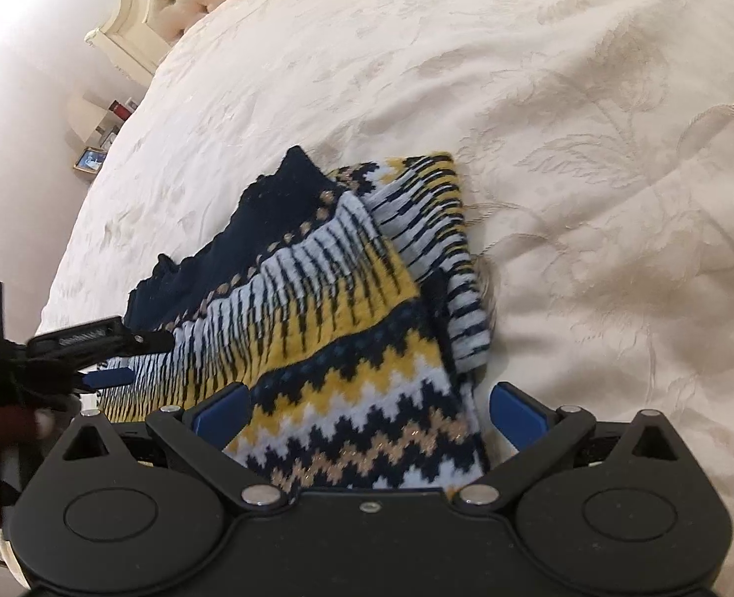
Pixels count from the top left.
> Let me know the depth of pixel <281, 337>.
~22.8 centimeters
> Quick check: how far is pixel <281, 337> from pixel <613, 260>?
~19.1 centimeters
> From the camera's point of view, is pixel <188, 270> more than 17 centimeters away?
Yes
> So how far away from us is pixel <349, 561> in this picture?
~4.4 centimeters
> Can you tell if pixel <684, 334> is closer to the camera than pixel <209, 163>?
Yes
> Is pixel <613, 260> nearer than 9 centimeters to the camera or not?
No
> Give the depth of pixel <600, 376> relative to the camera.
~14.0 centimeters
